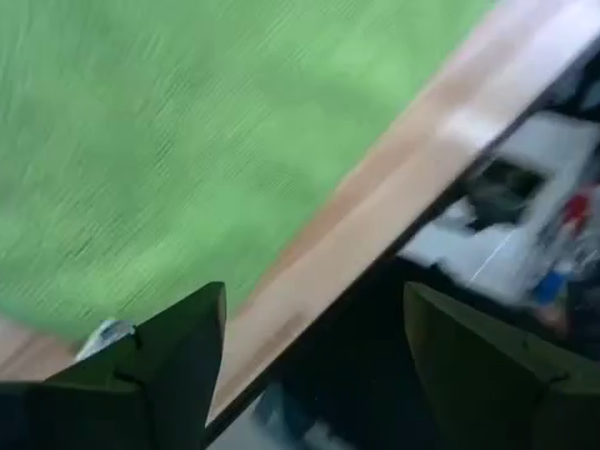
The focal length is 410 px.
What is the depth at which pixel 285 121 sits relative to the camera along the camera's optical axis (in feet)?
0.53

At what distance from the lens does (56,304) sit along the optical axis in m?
0.13

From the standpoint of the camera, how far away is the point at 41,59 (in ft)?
0.31

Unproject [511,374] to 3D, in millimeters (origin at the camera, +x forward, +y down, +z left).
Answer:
(65, 24, -33)

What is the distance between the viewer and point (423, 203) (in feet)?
0.96

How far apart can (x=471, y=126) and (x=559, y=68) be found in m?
0.15

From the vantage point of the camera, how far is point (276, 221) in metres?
0.19

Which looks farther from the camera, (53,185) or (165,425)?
(53,185)

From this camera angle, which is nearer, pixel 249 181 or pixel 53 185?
pixel 53 185

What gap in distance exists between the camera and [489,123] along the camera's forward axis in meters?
0.31

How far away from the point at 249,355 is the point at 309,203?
93 millimetres

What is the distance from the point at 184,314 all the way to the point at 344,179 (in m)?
0.14

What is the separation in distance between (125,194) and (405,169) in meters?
0.17

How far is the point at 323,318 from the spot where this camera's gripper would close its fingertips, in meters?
0.16

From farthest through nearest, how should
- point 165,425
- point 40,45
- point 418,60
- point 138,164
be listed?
point 418,60
point 138,164
point 40,45
point 165,425

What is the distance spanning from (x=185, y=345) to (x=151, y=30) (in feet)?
0.28

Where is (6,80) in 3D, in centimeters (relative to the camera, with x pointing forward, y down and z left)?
(9.1, -3.4, 6.9)

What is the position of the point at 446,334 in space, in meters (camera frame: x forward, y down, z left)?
(0.084, 0.022, -0.030)

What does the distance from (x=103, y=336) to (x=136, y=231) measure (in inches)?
1.71

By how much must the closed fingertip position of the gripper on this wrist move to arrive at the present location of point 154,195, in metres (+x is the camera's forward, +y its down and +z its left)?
(0.024, -0.030, 0.053)

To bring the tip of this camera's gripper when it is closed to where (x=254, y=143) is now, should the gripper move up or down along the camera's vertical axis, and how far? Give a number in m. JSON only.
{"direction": "up", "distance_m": 0.051}

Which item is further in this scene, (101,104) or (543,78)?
(543,78)

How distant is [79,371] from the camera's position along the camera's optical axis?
0.192ft

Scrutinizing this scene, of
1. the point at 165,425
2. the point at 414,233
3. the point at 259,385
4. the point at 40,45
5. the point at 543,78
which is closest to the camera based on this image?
the point at 165,425

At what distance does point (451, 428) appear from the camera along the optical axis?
0.273ft

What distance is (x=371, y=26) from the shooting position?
0.17 meters

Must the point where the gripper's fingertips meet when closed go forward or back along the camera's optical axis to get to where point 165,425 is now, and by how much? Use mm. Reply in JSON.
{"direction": "back", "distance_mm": 46}
